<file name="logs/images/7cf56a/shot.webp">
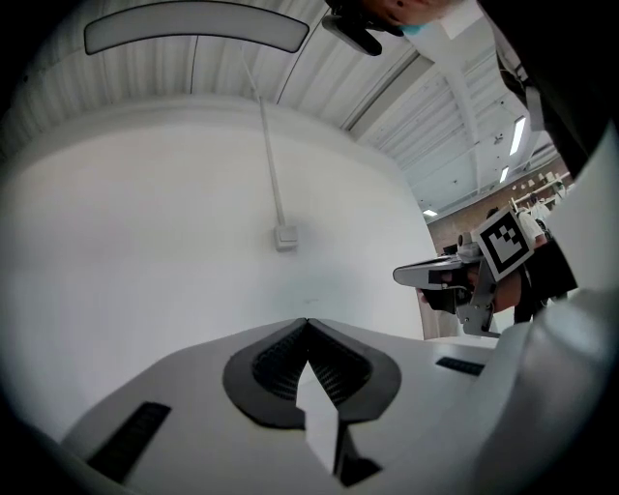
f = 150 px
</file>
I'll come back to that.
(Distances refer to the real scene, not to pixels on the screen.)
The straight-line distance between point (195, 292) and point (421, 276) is 56.5 centimeters.
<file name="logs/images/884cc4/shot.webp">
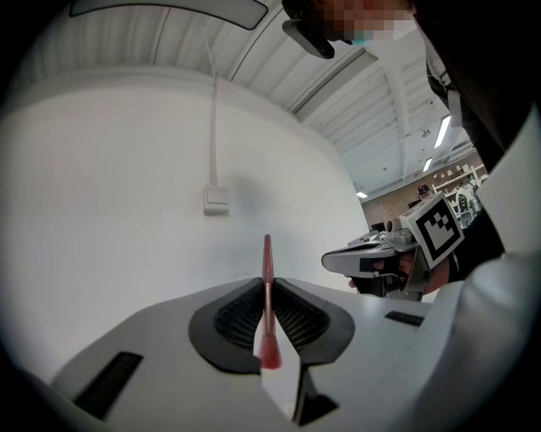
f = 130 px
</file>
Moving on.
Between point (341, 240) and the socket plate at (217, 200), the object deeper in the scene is point (341, 240).
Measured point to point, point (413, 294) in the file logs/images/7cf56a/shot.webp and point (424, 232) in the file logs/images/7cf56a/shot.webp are 99.5 centimeters apart.
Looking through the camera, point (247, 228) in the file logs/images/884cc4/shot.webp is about 47.5 centimeters away.
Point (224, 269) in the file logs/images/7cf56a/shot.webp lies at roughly 44.3 centimeters from the camera.
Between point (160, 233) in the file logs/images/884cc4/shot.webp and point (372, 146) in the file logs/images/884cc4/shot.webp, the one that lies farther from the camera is point (372, 146) in the file logs/images/884cc4/shot.webp.
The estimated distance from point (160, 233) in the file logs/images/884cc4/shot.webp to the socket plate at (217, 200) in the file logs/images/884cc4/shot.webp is 20.3 centimeters.
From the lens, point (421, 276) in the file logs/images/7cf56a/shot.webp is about 17.5 centimeters away.
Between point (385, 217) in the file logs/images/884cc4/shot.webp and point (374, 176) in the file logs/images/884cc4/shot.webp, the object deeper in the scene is point (385, 217) in the file logs/images/884cc4/shot.webp.
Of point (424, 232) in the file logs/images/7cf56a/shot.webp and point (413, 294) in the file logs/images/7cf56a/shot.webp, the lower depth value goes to point (413, 294) in the file logs/images/7cf56a/shot.webp.
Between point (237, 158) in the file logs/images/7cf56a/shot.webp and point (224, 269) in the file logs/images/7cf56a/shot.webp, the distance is 53.5 centimeters.
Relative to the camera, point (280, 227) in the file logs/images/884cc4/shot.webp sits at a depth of 57.3 centimeters.
